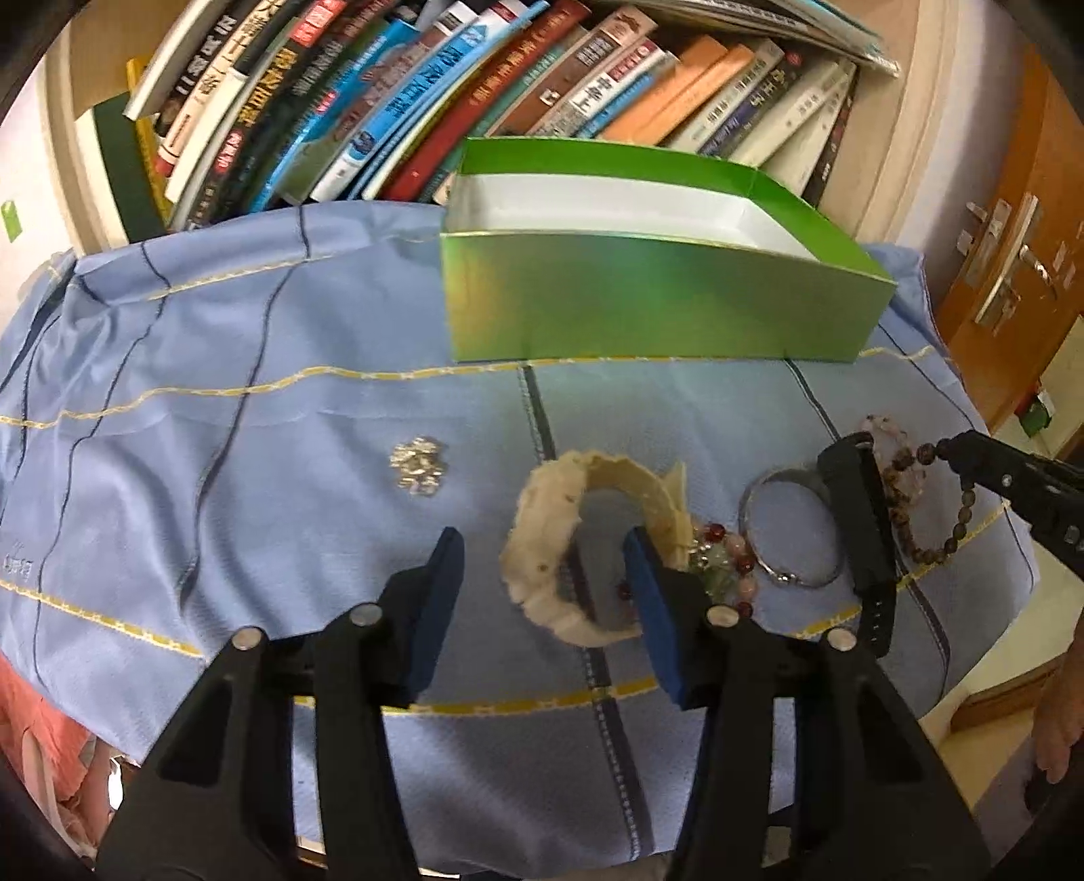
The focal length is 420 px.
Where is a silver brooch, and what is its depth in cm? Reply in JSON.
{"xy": [421, 465], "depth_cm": 16.7}
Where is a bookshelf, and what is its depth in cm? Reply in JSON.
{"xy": [475, 89], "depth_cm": 24.6}
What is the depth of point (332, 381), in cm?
19.9
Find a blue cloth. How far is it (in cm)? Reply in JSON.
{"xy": [272, 475], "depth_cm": 16.2}
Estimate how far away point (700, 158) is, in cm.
29.9
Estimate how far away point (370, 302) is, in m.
0.244
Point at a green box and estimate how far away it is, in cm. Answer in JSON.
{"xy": [651, 299], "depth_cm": 18.9}
